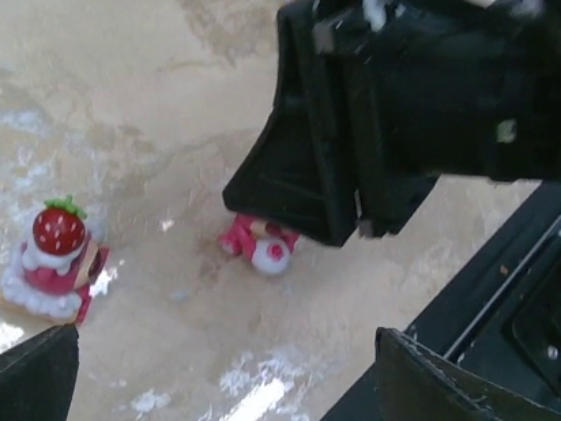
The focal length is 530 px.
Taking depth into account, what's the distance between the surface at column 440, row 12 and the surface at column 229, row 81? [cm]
About 20.2 cm.
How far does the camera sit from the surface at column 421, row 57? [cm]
About 19.0 cm.
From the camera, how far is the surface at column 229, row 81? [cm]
About 37.6 cm.
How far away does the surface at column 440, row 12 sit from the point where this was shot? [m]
About 0.198 m.
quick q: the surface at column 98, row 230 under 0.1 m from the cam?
No.
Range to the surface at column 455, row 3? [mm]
About 195 mm.
